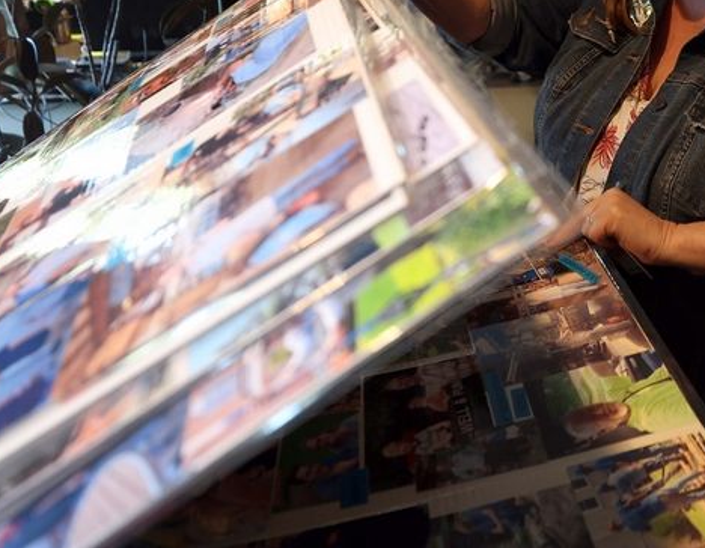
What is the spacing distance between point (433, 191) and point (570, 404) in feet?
1.31

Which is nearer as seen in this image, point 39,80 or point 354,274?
point 354,274

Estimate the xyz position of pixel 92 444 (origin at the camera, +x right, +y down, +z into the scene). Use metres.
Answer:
(-0.09, 0.06, 0.29)

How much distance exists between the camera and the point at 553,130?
3.45 feet

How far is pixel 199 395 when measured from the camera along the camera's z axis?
0.94ft

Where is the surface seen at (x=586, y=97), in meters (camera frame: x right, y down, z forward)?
(0.31, -0.24, 1.02)

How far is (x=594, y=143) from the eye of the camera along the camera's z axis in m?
0.98

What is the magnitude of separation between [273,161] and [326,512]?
31 centimetres

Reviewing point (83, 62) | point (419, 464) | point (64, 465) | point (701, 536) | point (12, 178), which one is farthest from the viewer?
point (83, 62)

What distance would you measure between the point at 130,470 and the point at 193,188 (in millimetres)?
173

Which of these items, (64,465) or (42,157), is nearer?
(64,465)

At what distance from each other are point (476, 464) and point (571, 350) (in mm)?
155

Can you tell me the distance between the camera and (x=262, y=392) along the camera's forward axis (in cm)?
28

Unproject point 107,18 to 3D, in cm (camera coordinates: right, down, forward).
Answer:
(-87, -92, 284)

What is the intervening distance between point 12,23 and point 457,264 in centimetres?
167

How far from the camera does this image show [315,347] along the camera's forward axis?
11.1 inches

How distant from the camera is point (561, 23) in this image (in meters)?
1.19

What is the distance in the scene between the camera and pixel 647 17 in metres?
0.98

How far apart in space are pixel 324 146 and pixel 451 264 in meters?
0.10

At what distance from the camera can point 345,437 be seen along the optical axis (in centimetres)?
65

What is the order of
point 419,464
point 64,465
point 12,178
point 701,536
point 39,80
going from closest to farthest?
point 64,465, point 701,536, point 419,464, point 12,178, point 39,80

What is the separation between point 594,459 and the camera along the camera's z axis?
1.90 feet

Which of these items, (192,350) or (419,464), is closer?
(192,350)
